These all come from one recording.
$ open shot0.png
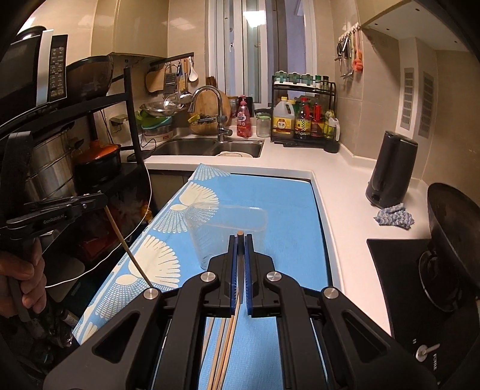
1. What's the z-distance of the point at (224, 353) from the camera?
~9.1 in.
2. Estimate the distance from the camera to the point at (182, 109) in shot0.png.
~43.2 in.
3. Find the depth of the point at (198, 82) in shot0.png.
~44.0 in.
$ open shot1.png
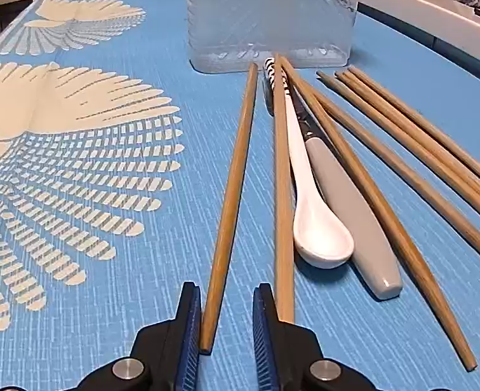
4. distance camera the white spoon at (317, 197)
~6.6 in.
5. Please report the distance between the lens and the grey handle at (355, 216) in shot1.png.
~6.2 in.
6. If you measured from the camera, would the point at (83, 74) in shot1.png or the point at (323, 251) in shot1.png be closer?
The point at (323, 251) in shot1.png.
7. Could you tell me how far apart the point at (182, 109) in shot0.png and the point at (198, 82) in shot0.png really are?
~9.7 in.
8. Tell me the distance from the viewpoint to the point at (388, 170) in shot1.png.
~7.7 in.
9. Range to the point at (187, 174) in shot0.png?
~33.6 in.
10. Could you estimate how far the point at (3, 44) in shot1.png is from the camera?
~12.5 in.
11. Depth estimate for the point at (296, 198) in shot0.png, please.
~25.0 in.
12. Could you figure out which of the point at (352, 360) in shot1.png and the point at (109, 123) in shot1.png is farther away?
The point at (109, 123) in shot1.png.
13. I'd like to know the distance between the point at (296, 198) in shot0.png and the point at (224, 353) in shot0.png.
~21.0 in.
